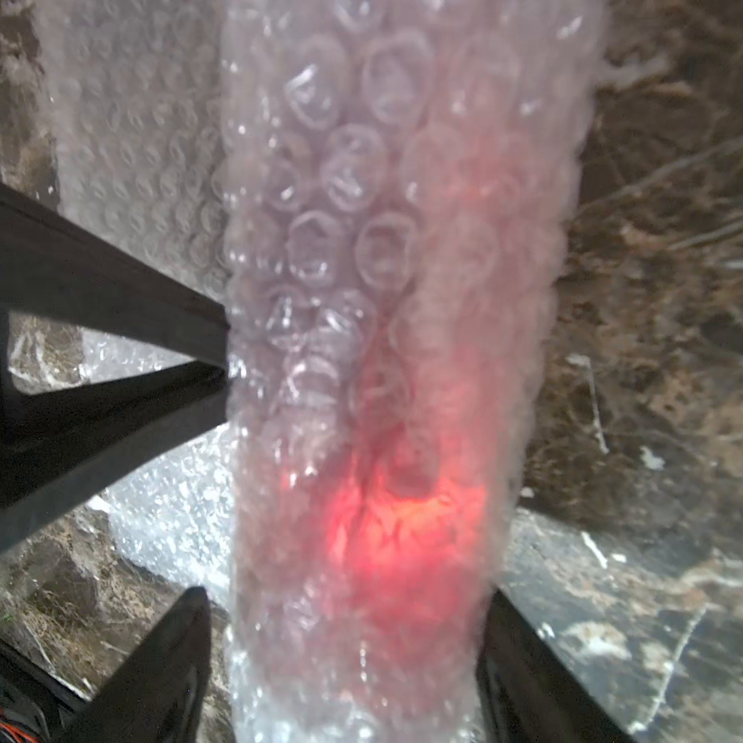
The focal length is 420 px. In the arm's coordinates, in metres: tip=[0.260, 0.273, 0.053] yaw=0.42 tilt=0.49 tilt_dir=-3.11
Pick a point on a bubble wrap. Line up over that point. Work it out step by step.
Bubble wrap: pixel (128, 55)
Where the gripper would land: (402, 505)
Error right in the picture ~ -0.096 m
Error up in the picture ~ 0.128 m
Picture right, in the arm's axes = (cos(yaw), sin(yaw)) = (cos(0.42), sin(0.42)) = (0.913, 0.408)
Picture up, in the arm's axes = (-sin(yaw), cos(yaw)) = (-0.408, 0.913)
Move = error right * picture right + error up * picture up = -0.096 * (0.913, 0.408) + 0.128 * (-0.408, 0.913) = (-0.140, 0.078) m
Target = tip + move = (0.260, 0.273) + (-0.140, 0.078) = (0.120, 0.351) m
Distance to move = sqrt((-0.140)**2 + 0.078**2) = 0.160 m
Lined up already (within 0.02 m)? 0.160 >= 0.02, so no
